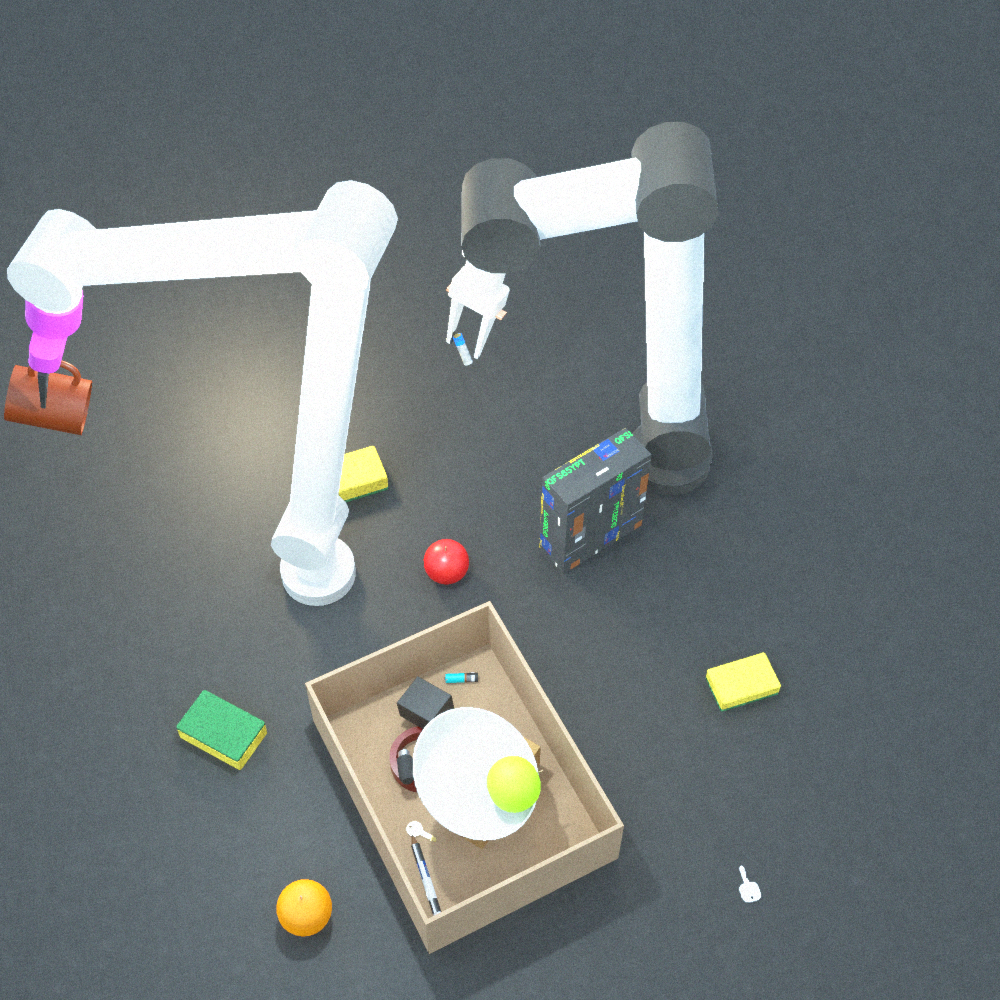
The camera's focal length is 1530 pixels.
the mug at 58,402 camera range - 2.2 m.
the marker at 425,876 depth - 2.1 m.
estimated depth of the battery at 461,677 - 2.3 m.
